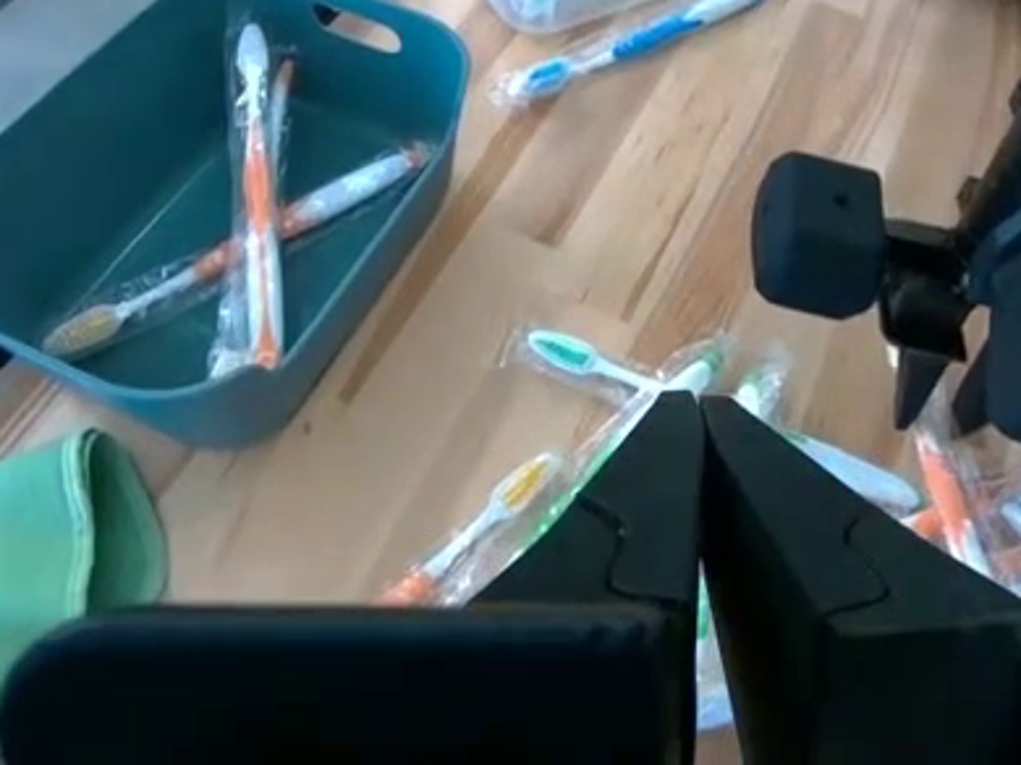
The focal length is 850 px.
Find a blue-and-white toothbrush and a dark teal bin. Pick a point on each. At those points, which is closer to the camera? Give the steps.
Blue-and-white toothbrush: pixel (540, 82), depth ≈ 44.9 cm
Dark teal bin: pixel (92, 192), depth ≈ 36.2 cm
Depths: 36.2 < 44.9
Closer to the camera: dark teal bin
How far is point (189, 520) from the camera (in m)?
0.326
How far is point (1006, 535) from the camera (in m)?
0.330
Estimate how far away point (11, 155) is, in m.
0.325
